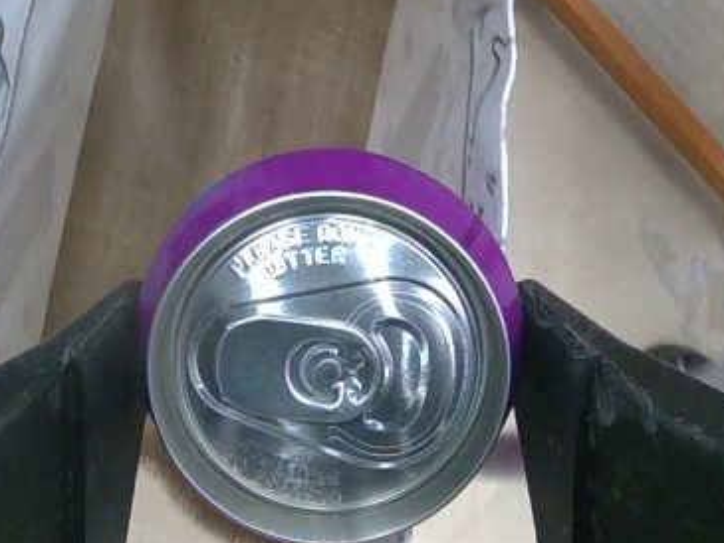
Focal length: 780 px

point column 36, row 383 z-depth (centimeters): 9.4
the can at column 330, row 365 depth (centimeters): 11.9
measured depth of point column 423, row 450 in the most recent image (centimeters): 12.2
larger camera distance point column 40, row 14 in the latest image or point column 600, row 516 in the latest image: point column 40, row 14 in the latest image
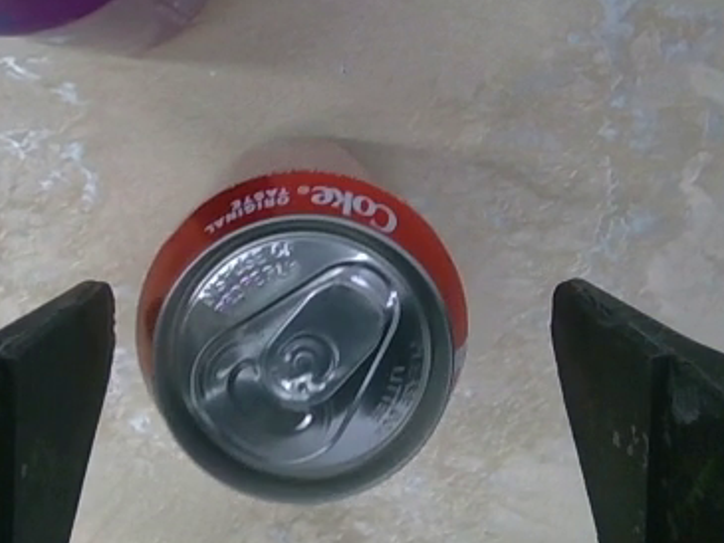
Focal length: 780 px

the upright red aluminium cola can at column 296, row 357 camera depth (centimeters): 13.8
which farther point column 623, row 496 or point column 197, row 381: point column 197, row 381
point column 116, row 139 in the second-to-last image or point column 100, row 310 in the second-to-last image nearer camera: point column 100, row 310 in the second-to-last image
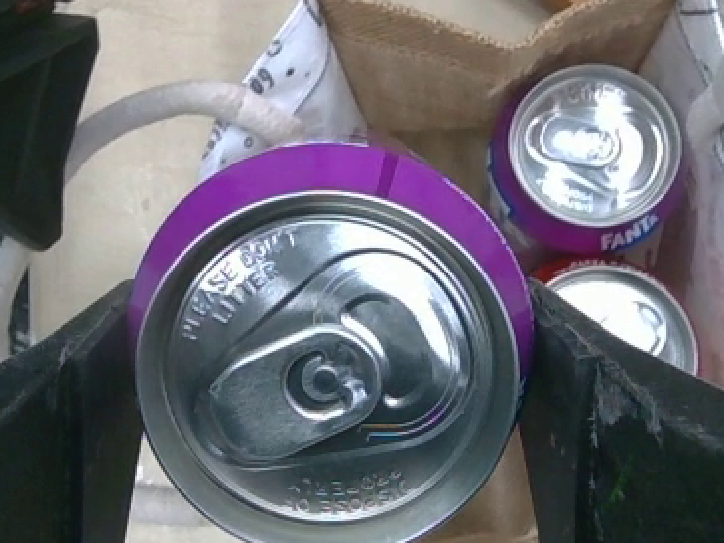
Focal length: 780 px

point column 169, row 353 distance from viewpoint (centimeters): 10.7
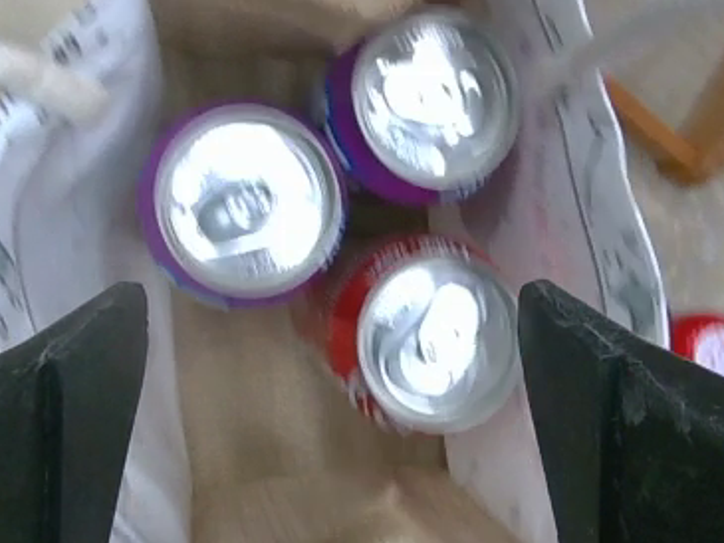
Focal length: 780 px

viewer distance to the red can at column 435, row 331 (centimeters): 24.2
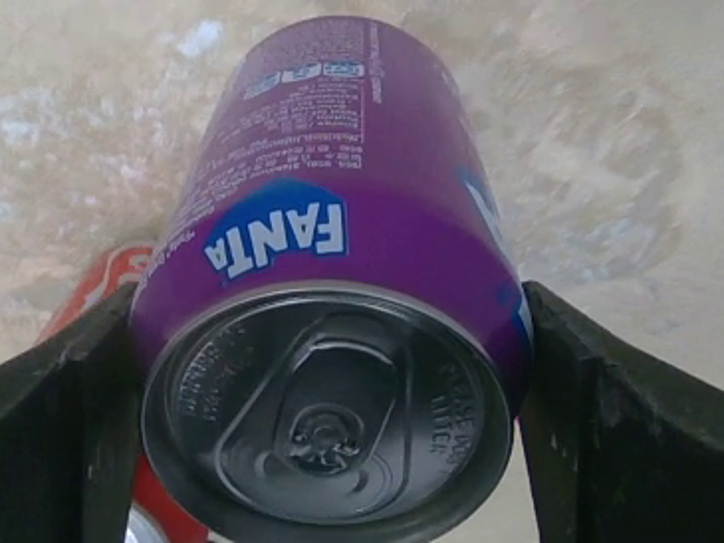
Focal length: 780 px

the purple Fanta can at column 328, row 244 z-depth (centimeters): 10.8
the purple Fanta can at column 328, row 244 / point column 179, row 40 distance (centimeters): 15.9
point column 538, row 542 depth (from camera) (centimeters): 3.9
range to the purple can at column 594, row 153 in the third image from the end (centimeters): 24.9
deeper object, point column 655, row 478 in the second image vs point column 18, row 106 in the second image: point column 18, row 106 in the second image
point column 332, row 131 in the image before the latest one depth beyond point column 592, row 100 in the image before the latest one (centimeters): 3.3
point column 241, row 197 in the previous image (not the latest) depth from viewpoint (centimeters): 22.6
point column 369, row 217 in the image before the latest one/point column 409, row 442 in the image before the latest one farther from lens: point column 409, row 442 in the image before the latest one
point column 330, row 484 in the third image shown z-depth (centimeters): 10.9
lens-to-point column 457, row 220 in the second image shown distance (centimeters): 25.5
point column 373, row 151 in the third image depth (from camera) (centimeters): 11.3
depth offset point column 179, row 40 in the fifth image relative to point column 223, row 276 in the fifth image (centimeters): 13.3
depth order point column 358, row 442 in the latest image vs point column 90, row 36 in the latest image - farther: point column 90, row 36 in the latest image
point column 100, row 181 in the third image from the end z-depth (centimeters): 39.0
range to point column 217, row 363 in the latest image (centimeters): 10.3
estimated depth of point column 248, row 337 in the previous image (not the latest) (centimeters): 34.3
